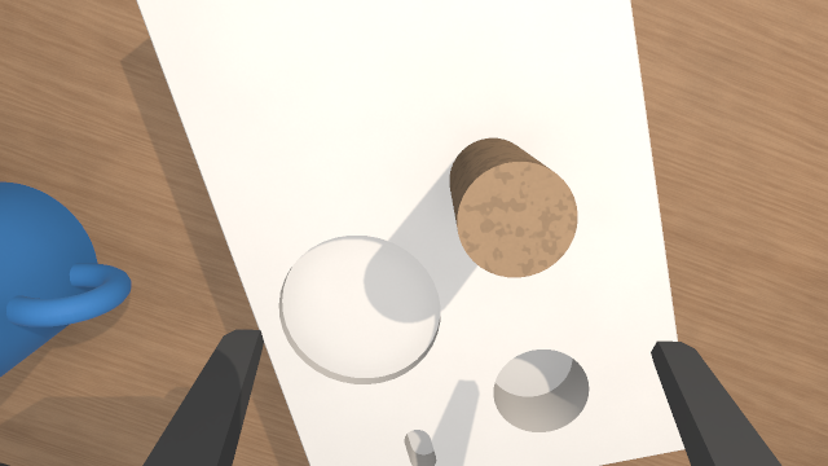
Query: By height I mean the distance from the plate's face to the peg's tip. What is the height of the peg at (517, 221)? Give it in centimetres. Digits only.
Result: 5.0
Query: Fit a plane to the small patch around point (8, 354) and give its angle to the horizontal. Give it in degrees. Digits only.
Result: 87
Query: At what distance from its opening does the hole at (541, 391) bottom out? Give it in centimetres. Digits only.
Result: 2.2
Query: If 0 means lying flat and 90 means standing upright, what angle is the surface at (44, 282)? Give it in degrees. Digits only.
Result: 87
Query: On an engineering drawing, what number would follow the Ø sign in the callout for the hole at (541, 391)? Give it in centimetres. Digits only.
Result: 3.3
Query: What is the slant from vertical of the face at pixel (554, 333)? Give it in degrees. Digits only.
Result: 90
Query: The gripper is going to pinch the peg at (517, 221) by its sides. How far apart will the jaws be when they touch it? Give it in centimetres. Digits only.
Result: 2.6
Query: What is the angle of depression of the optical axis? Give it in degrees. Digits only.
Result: 74
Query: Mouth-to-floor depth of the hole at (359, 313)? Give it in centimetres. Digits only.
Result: 0.4
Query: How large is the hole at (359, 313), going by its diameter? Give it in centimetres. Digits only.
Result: 5.5
